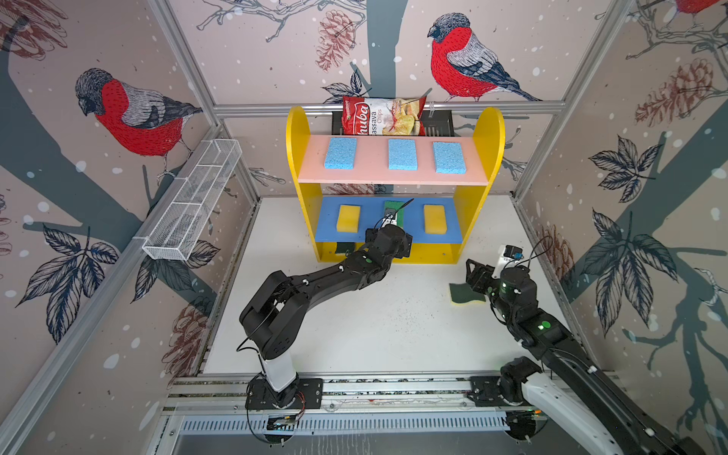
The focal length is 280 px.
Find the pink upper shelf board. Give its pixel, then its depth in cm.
(371, 166), 74.0 cm
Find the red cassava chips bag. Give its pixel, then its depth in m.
(402, 116), 0.877 m
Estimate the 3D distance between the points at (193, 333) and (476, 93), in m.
1.208
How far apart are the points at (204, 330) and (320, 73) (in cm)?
91.7
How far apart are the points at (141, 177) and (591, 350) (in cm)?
137.5
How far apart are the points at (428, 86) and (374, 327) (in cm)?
80.7
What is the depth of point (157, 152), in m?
0.737
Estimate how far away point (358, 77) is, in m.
0.902
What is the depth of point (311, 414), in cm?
72.3
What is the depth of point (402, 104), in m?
0.866
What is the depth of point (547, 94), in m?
0.933
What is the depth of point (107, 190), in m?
0.596
